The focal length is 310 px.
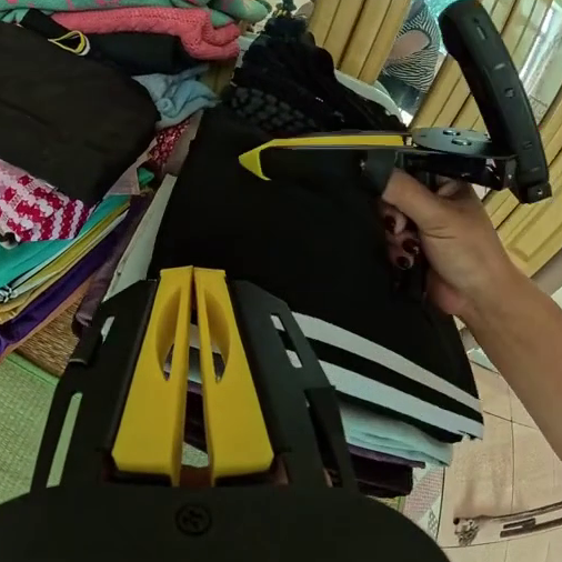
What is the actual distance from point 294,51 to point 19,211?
500 millimetres

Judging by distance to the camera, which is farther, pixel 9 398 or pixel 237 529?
pixel 9 398

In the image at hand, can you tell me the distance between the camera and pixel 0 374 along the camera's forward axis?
0.265m

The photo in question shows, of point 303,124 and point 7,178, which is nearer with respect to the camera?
point 7,178

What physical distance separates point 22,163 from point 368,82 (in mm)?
913

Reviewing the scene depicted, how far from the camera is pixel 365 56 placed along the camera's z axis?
0.746 metres

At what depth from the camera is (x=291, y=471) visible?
6.2 cm

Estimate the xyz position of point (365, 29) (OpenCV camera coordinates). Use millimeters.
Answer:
(276, -665, 686)

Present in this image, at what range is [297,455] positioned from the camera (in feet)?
0.214

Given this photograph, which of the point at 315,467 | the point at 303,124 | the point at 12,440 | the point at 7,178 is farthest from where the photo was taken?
the point at 303,124

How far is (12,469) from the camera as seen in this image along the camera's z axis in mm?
216

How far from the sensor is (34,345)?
311 mm

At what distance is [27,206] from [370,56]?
93.3 centimetres

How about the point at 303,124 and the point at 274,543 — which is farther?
the point at 303,124

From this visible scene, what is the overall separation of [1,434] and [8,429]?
0.011 metres

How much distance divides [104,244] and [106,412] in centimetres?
41.2

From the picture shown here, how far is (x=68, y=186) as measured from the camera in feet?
0.655

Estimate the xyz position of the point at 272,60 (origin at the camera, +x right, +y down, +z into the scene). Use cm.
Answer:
(0.7, -38.3, 47.3)

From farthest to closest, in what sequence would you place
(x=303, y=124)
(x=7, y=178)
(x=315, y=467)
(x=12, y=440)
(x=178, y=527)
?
1. (x=303, y=124)
2. (x=12, y=440)
3. (x=7, y=178)
4. (x=315, y=467)
5. (x=178, y=527)

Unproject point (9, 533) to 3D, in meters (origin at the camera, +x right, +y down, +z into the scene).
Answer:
(-0.045, 0.048, 0.029)

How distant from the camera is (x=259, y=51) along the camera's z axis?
47.4 cm

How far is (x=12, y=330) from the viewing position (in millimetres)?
262

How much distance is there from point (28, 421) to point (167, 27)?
24.24 inches
